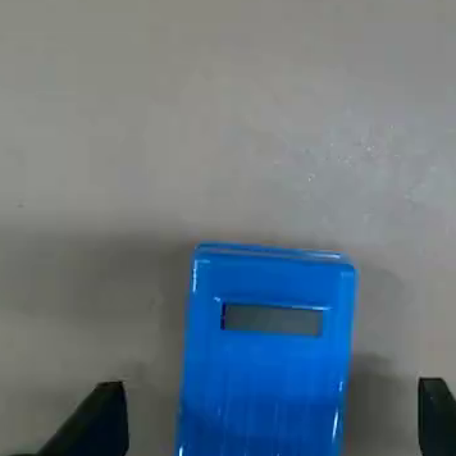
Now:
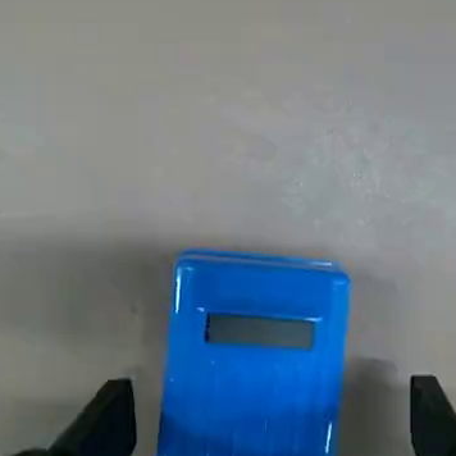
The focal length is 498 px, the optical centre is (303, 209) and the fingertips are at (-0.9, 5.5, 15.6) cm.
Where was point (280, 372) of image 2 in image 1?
[291, 360]
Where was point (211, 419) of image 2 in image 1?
[226, 404]
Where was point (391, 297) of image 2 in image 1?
[395, 290]
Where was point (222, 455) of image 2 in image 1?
[235, 443]
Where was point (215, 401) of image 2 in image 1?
[230, 389]
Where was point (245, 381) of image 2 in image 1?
[258, 367]
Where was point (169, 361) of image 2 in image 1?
[188, 349]
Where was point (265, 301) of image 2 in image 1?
[277, 291]
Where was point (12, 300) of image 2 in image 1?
[29, 291]
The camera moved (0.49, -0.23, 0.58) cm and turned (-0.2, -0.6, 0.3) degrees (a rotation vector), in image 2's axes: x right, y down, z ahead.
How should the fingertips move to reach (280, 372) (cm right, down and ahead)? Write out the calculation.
Match in image 1: (291, 360)
Lens distortion: small
With the camera's turn undone = (291, 360) rotated by (0.2, 0.6, -0.3) degrees = (297, 358)
Disparity in x = 297 - 280 = 17 px
Pixels from centre = 297 - 303 = -6 px
Depth = (focal length * move right - pixels from centre * move ahead) / disparity = (498 * 0.49 - (-6) * 0.58) / 17 = (244.02 - (-3.48)) / 17 = 247.5 / 17 = 14.6 cm
Right of the camera = (x - centre x) * depth / focal length = (280 - 303) * 14.6 / 498 = -0.7 cm
Down from the camera = (y - centre y) * depth / focal length = (372 - 209) * 14.6 / 498 = 4.8 cm
Offset = (right, down, depth) - fingertips = (-0.7, 4.8, 14.6) - (-0.9, 5.5, 15.6) = (0.2, -0.7, -1.0) cm
Is that point where the fingertips would close? yes
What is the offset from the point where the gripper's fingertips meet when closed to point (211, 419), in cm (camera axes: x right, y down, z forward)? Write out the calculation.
Match in image 1: (226, 404)
Lens distortion: small
With the camera's turn undone = (226, 404) rotated by (0.2, 0.6, -0.3) degrees = (232, 402)
Disparity in x = 232 - 211 = 21 px
Pixels from centre = 232 - 303 = -71 px
Depth = (focal length * move right - pixels from centre * move ahead) / disparity = (498 * 0.49 - (-71) * 0.58) / 21 = (244.02 - (-41.18)) / 21 = 285.2 / 21 = 13.6 cm
Right of the camera = (x - centre x) * depth / focal length = (211 - 303) * 13.6 / 498 = -2.5 cm
Down from the camera = (y - centre y) * depth / focal length = (419 - 209) * 13.6 / 498 = 5.7 cm
Offset = (right, down, depth) - fingertips = (-2.5, 5.7, 13.6) - (-0.9, 5.5, 15.6) = (-1.6, 0.2, -2.0) cm
Is that point where the fingertips would close? yes
